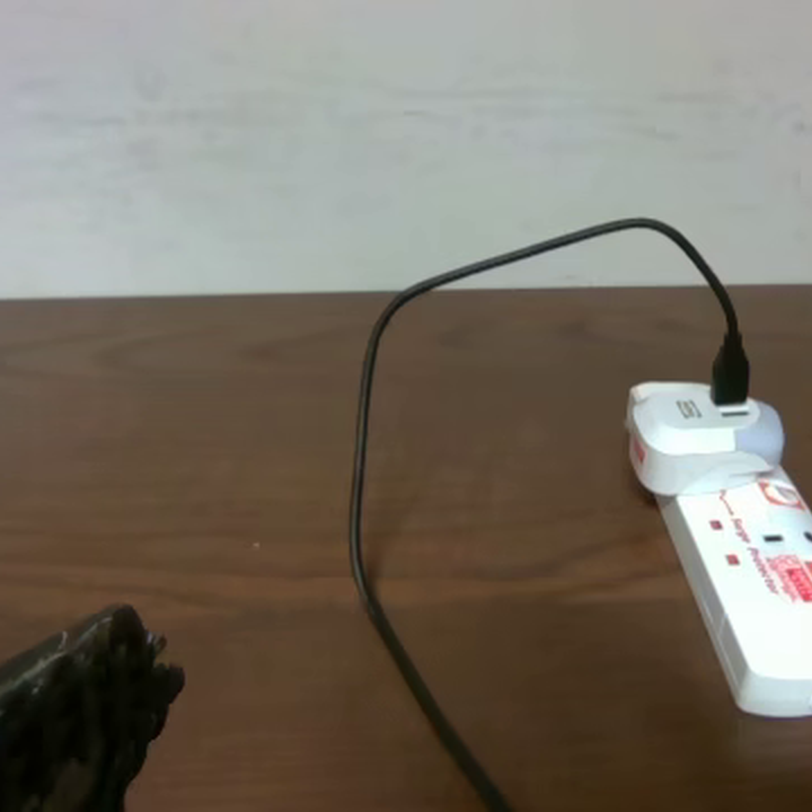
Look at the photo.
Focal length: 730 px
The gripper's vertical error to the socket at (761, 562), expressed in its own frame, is 4.5 inches down.
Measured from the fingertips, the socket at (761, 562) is 9.3 inches away.
